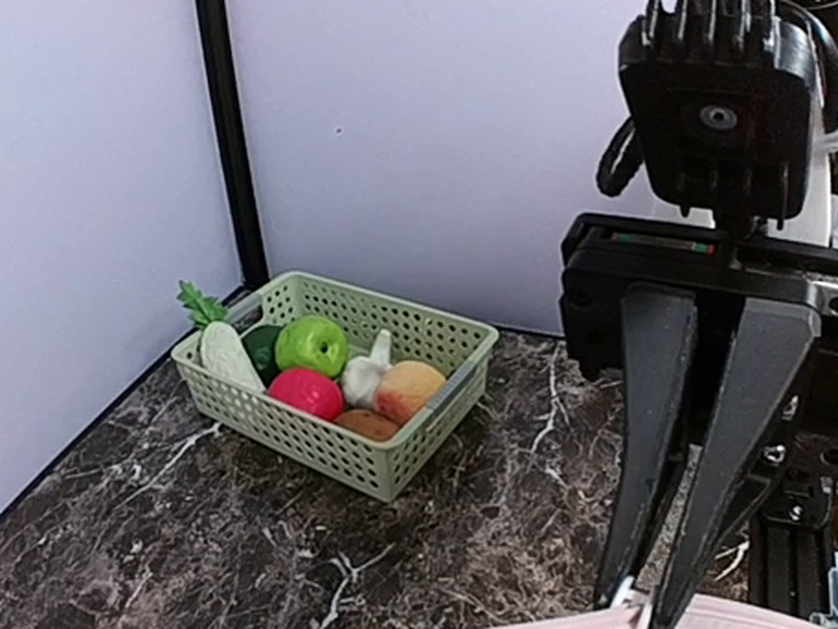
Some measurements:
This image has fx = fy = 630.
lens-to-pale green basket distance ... 26.8in
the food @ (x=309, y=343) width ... 2.9in
